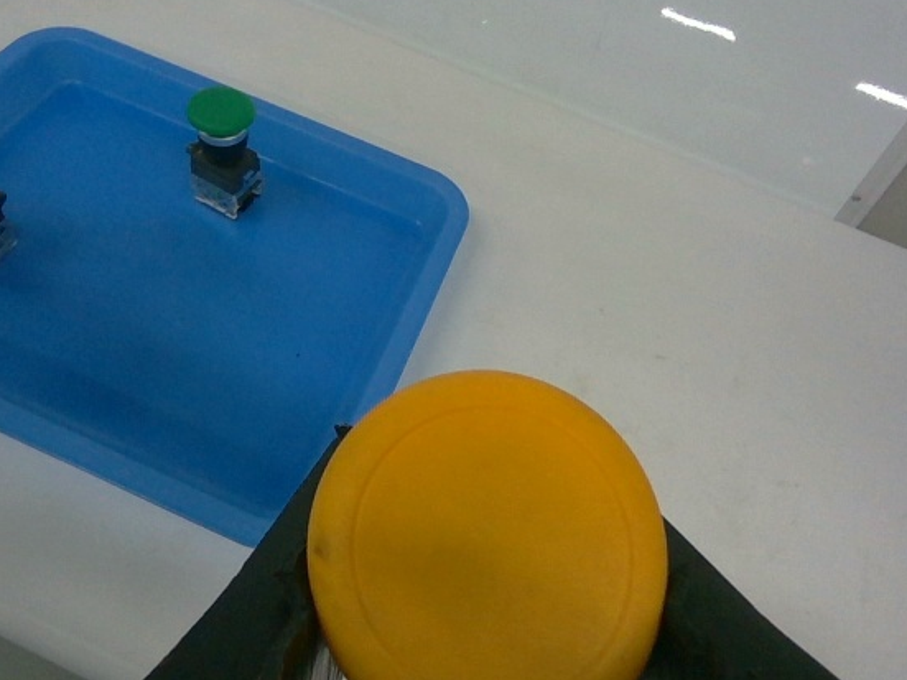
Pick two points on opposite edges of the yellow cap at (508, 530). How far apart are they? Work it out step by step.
Real size ≈ 3.6 cm
Edges: (310, 530), (664, 530)
Size in pixels = 664 - 310 = 354 px
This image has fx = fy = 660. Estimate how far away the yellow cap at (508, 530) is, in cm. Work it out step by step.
Distance = focal length × real size / size in pixels = 660 × 3.6 / 354 = 6.7 cm
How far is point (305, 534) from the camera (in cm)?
7.4
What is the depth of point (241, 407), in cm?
34.5
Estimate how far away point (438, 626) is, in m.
0.062
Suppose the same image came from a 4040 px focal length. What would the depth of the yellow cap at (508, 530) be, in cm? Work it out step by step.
Distance = focal length × real size / size in pixels = 4040 × 3.6 / 354 = 41.1 cm
